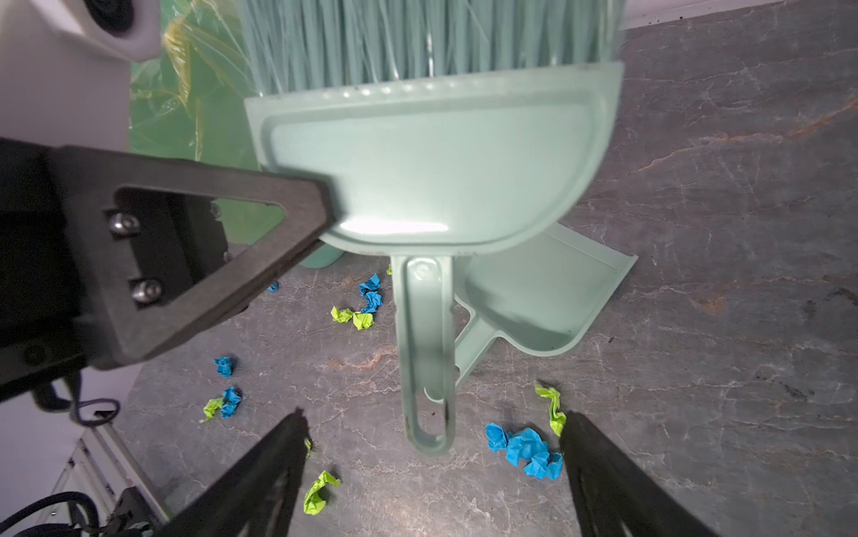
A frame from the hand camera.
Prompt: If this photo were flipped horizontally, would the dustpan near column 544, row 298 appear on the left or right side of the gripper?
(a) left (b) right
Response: (a)

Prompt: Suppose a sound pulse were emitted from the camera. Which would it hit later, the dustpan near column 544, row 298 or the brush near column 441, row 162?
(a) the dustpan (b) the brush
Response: (a)

